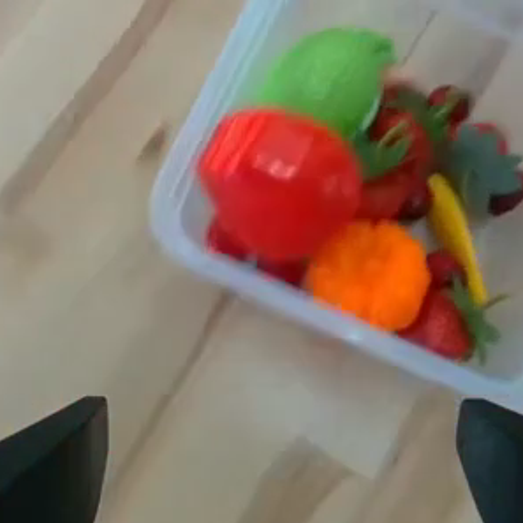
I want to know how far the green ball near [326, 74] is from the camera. Measured from the camera, the green ball near [326, 74] is 24 cm away.
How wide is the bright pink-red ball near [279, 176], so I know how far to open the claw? The true width of the bright pink-red ball near [279, 176] is 6 cm.
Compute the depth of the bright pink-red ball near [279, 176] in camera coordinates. Seen from the camera, the bright pink-red ball near [279, 176] lies at a depth of 21 cm.
